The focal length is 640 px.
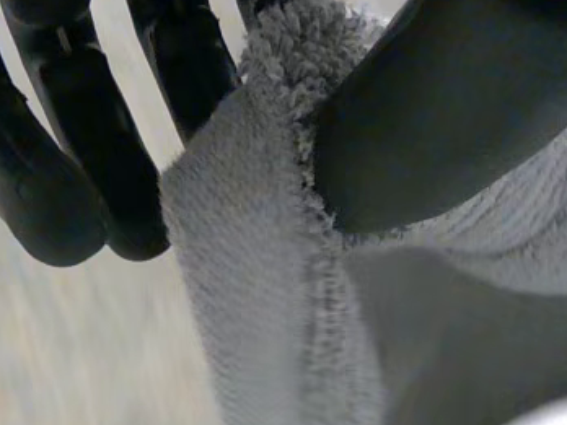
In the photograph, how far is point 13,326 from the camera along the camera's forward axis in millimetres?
492

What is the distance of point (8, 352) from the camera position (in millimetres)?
489

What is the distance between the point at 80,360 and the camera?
508 millimetres

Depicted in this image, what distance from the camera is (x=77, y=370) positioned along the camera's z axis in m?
0.51

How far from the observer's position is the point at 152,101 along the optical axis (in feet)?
1.77

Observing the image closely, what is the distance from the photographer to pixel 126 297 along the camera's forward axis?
1.723ft

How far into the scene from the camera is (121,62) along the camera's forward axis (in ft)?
1.75

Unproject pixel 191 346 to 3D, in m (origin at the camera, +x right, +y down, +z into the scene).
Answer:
(-0.080, 0.116, 0.544)

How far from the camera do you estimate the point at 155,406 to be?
0.53 m

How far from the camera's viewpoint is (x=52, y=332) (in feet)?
1.65
